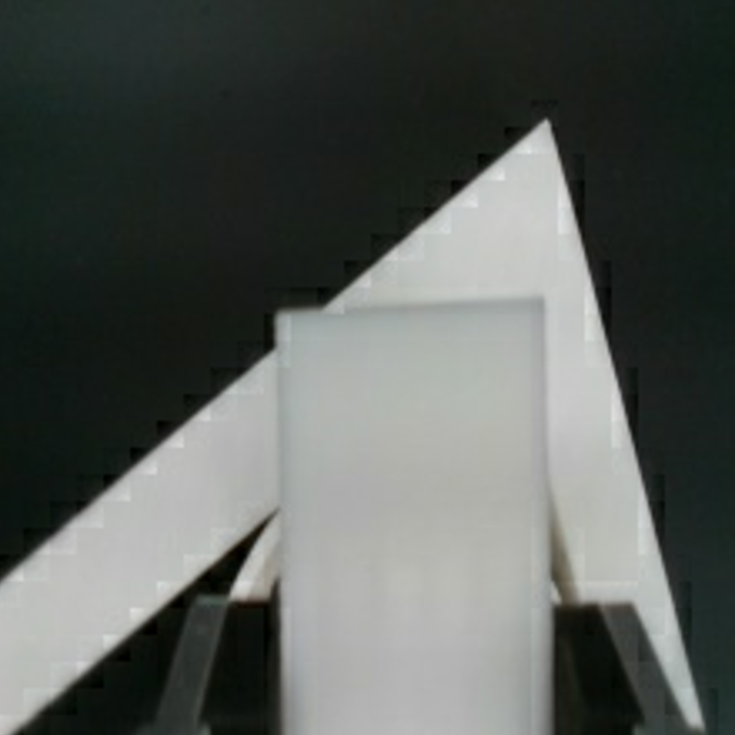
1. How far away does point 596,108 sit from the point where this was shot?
Somewhere near 6.0 in.
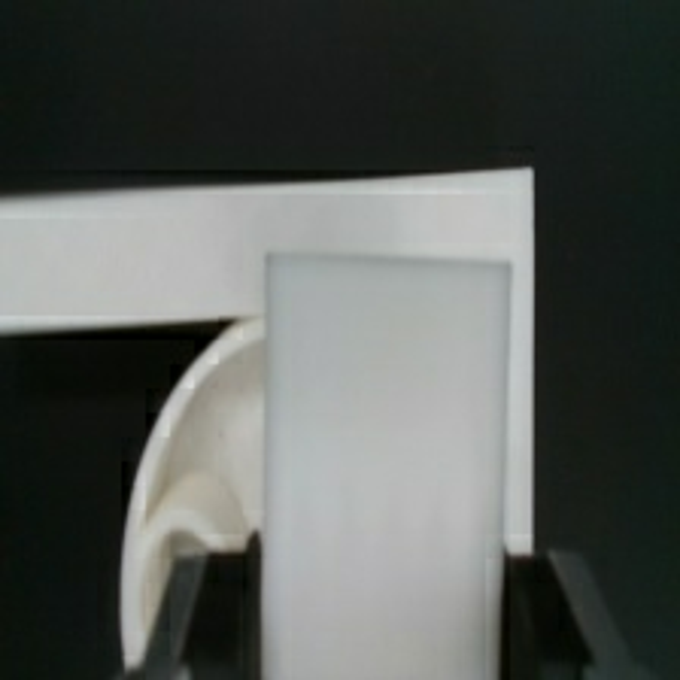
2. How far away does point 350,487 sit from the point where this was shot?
Somewhere near 4.2 in.
